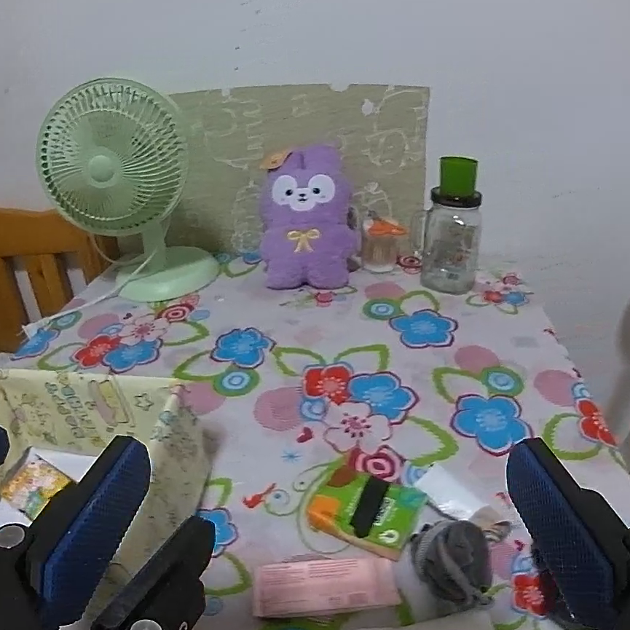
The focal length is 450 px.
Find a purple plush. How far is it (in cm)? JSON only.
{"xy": [308, 242], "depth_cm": 61.7}
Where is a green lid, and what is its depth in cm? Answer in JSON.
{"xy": [458, 172], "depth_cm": 55.3}
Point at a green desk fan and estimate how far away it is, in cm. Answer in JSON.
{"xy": [110, 153], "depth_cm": 47.5}
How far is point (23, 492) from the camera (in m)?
0.273
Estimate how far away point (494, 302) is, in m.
0.596
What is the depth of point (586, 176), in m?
0.652
